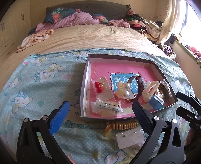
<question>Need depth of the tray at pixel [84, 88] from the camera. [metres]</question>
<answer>0.18 meters</answer>
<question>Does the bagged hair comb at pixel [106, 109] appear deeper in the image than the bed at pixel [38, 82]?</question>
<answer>no</answer>
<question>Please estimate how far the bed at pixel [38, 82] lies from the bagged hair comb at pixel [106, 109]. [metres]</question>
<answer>0.24 meters</answer>
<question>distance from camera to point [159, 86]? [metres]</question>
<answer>0.22 meters</answer>
